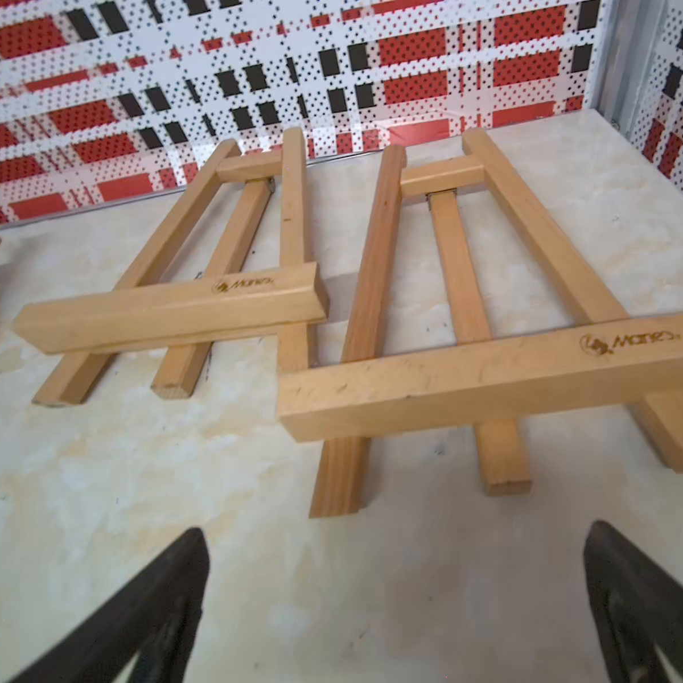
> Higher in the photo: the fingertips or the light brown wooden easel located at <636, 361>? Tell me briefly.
In the photo, the light brown wooden easel located at <636, 361> appears higher than the fingertips.
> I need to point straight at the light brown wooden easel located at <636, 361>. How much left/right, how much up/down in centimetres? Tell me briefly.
Go 9.5 centimetres to the right and 1.3 centimetres up.
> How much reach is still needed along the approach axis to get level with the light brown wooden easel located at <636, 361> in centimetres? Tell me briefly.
Around 6.7 centimetres to go.
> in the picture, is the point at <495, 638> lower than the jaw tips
Yes.
